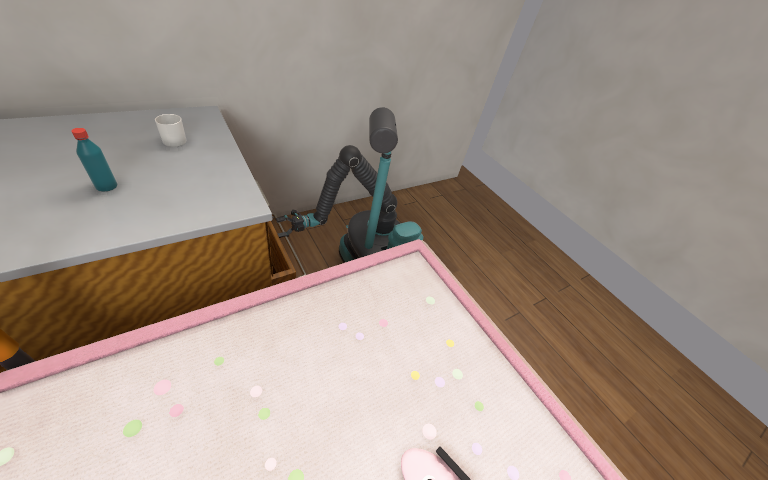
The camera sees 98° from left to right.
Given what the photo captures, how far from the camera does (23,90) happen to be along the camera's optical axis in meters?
1.314

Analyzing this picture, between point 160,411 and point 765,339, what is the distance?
3.279 metres

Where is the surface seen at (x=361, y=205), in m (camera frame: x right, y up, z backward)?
(-0.181, 0.278, -2.675)

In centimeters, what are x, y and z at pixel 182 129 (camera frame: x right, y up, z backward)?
(-78.9, 43.2, -130.1)

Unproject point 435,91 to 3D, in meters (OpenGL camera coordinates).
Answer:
(0.368, 1.062, -2.376)

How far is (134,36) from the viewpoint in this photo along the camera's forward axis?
1372 mm

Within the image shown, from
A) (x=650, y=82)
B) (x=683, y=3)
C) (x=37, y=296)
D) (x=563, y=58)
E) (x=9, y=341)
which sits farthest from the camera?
(x=563, y=58)

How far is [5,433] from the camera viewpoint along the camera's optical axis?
69.7cm

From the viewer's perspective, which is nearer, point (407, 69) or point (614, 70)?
point (407, 69)

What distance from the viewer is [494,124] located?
348.5 cm

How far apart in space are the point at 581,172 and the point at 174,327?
309.7 cm

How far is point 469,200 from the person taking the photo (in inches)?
117.33

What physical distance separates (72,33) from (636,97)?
126.65 inches

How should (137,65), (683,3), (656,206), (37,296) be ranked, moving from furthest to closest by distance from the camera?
(656,206) → (683,3) → (137,65) → (37,296)

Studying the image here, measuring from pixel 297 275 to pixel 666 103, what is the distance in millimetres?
2719

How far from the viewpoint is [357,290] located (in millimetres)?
1107

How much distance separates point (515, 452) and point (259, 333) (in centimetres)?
74.4

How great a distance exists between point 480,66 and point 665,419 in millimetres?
2479

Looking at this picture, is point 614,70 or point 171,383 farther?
point 614,70

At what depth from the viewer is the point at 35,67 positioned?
128.8cm

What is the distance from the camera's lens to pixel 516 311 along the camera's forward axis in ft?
7.137

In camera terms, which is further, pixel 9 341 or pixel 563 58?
pixel 563 58

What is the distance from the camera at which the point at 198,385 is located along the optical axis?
824mm
